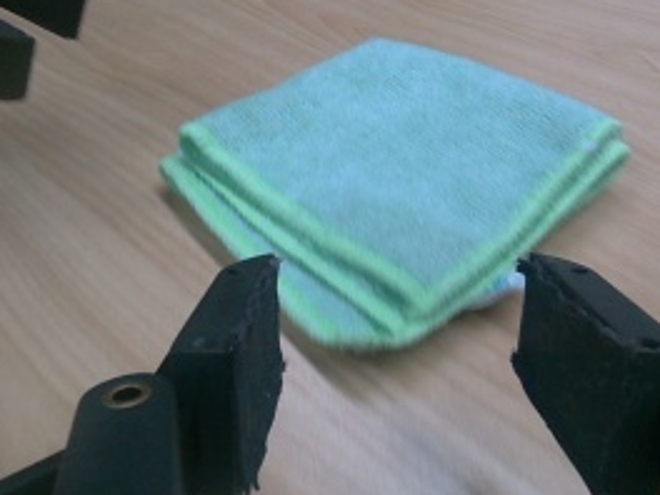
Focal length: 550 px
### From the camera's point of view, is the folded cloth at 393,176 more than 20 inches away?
nope

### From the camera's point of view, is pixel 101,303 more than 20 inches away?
nope

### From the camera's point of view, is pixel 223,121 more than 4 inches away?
yep

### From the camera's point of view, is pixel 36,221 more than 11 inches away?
nope

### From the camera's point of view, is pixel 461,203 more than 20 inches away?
nope

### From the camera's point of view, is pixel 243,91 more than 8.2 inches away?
yep

